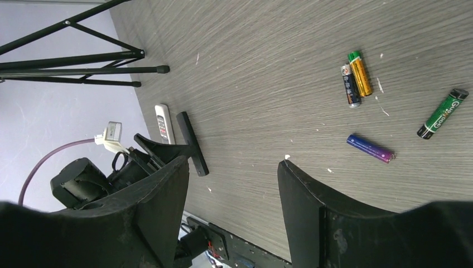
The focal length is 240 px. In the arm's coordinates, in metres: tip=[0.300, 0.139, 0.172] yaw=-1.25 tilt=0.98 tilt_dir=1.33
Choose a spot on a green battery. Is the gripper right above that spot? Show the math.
Green battery: at (458, 94)
Spot straight below the gripper: (359, 111)
Gap right in the picture ≈ 0.070 m
Gap up in the picture ≈ 0.034 m
Picture right, in the arm's axes = (cos(yaw), sin(yaw)) = (cos(-1.25), sin(-1.25)) = (0.315, -0.949)
Picture up, in the arm's axes = (-sin(yaw), cos(yaw)) = (0.949, 0.315)
Move = gap right × picture right + gap up × picture up = 0.070 × (0.315, -0.949) + 0.034 × (0.949, 0.315) = (0.054, -0.056) m
New position = tip + move = (0.300, 0.139) + (0.054, -0.056) = (0.354, 0.083) m
Distance to move = √(0.054² + (-0.056)²) = 0.078 m
Lined up (within 0.02 m)? 0.078 ≥ 0.02, so no
